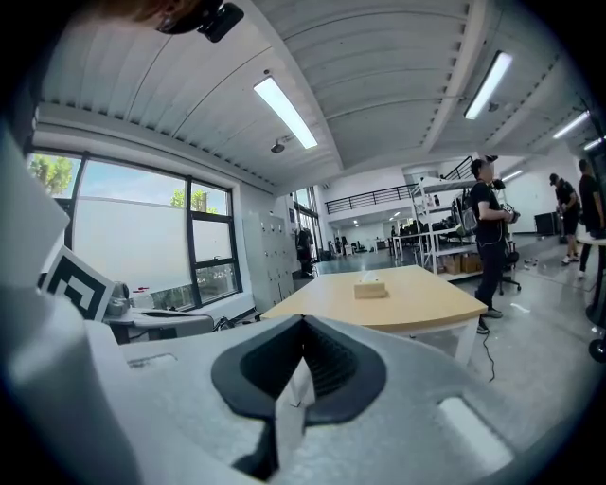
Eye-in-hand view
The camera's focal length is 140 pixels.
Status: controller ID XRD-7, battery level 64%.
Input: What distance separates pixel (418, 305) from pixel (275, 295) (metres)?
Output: 2.31 m.
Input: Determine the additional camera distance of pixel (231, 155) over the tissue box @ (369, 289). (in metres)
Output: 1.40 m.
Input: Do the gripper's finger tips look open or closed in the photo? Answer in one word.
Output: Closed
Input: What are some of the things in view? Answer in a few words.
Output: Table, tissue box, windows, lockers, shelves, people
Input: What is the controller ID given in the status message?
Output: The controller ID is XRD-7.
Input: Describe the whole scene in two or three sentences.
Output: A wide-angle view shows a bright indoor workspace with a light wooden table holding a tissue box, and a dark-fingered gripper in the foreground. Large windows and lockers are on the left, while shelves and several people in dark clothes are on the right. Long ceiling lights hang overhead, and a railed upper level is visible at the back.
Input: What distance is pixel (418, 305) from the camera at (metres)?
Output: 0.49 m.
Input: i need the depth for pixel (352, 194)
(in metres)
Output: 4.84 m.
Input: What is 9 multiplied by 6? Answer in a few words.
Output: Fifty-four
